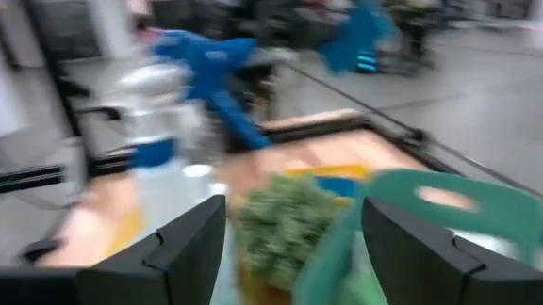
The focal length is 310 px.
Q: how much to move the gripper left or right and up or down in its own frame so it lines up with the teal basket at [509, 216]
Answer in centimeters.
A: 26 centimeters right, 13 centimeters down
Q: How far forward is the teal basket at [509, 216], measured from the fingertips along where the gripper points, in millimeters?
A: About 203 millimeters
